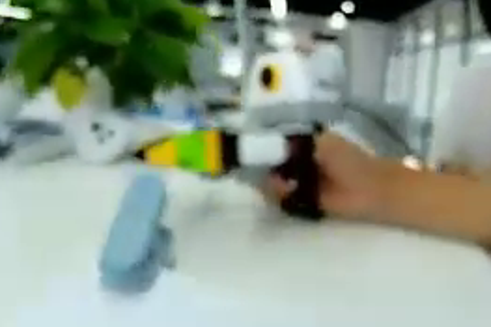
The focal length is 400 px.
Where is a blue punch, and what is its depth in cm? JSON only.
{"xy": [135, 251], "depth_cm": 18.8}
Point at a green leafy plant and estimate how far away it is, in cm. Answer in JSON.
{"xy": [127, 27], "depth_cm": 50.1}
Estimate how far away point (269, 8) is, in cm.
582.0
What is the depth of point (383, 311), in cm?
19.9
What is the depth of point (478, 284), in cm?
22.4
